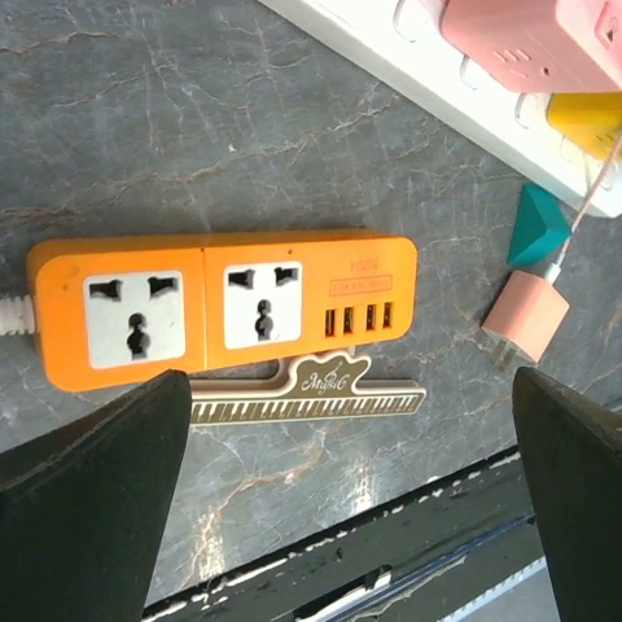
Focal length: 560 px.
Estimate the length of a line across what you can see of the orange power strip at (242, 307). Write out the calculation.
Real size: about 15.7 cm
Opposite edges: (37, 316), (414, 301)
Apparent size = sqrt((414 - 37)^2 + (316 - 301)^2) = 377 px
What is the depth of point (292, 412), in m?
0.277
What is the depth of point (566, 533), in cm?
11.2
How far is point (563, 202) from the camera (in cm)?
34.2
